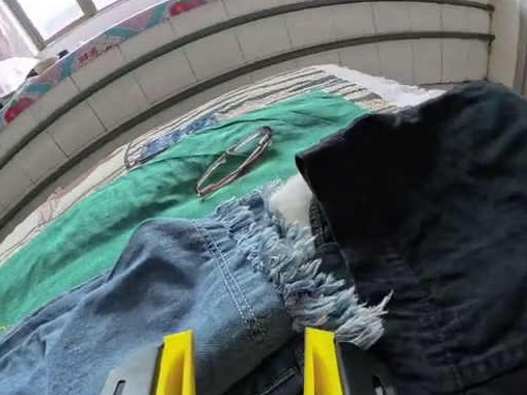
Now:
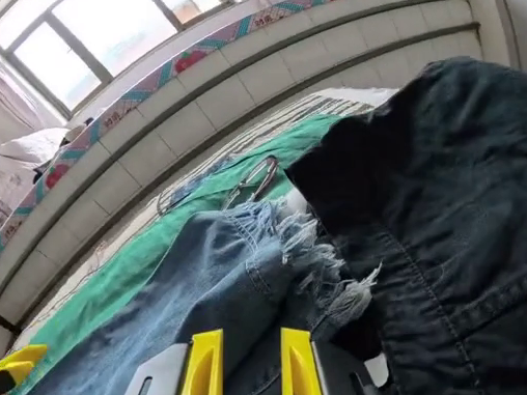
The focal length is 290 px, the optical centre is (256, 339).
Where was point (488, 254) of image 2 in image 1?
[500, 310]
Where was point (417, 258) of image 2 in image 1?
[429, 294]
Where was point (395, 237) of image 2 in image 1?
[407, 264]
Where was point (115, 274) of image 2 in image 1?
[71, 231]
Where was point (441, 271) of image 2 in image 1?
[452, 315]
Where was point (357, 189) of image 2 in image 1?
[373, 197]
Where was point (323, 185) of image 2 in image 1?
[337, 183]
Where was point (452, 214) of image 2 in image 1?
[470, 254]
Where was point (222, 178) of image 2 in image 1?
[205, 140]
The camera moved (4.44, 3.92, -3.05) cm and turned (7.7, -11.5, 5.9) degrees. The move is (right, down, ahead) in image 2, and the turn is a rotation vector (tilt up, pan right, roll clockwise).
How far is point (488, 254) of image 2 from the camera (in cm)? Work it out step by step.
Same point in image 1: (500, 310)
Lens distortion: too large to triangulate
Depth by eye ≈ 16.4 cm
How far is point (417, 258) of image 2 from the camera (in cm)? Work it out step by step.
Same point in image 1: (429, 294)
Lens distortion: too large to triangulate
Depth by eye ≈ 21.1 cm
